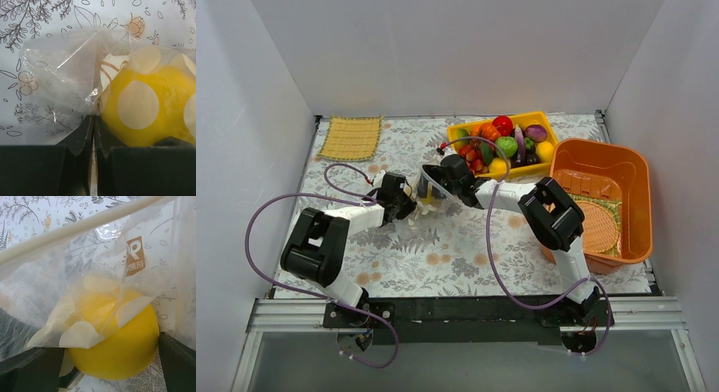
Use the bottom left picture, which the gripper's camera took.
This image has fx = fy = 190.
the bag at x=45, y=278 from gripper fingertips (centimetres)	16.6
